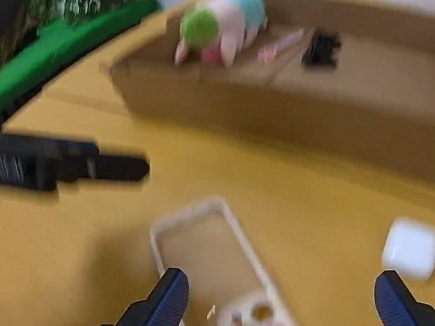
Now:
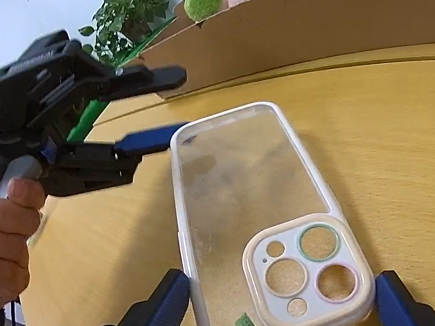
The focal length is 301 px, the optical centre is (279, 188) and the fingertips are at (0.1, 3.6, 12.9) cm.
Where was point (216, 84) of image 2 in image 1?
[184, 123]
